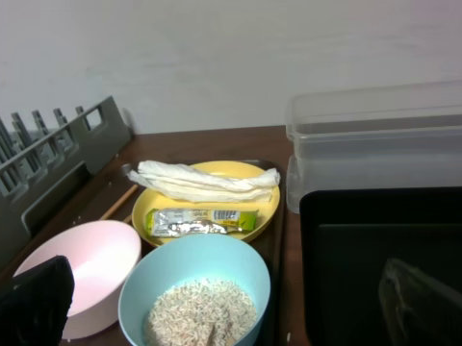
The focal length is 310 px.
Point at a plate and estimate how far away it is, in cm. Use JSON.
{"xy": [151, 201], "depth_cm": 42.7}
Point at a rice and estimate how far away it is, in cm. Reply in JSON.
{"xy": [202, 313], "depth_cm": 25.7}
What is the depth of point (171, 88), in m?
0.610
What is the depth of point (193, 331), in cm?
24.3
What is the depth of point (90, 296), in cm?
31.1
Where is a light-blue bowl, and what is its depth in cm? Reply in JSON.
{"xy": [213, 256], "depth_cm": 30.1}
